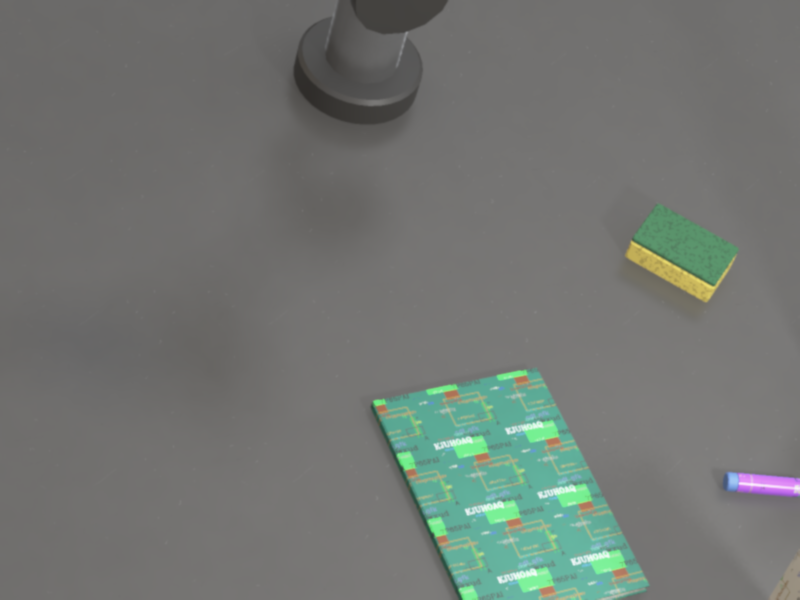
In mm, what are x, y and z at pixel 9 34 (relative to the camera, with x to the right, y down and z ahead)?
(-384, -261, 2217)

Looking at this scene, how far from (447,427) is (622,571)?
0.202m

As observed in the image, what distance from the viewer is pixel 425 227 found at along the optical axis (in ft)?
7.112

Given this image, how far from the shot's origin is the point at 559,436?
2.027m

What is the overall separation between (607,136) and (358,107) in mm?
268

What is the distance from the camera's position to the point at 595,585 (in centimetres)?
193.2

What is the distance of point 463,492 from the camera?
1965 mm

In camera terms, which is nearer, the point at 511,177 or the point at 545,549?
the point at 545,549

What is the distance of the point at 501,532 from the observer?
6.386 ft

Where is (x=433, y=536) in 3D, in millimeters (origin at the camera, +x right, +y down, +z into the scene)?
(29, 203, 1932)

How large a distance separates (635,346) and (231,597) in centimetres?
49.2

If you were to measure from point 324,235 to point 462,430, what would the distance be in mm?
252

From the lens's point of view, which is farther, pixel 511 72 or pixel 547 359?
pixel 511 72

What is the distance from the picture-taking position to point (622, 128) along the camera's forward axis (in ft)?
7.583

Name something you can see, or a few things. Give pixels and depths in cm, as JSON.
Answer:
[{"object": "book", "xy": [507, 492], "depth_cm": 197.5}]

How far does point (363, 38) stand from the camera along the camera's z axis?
2180mm

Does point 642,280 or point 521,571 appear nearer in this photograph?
point 521,571

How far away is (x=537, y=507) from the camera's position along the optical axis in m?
1.972
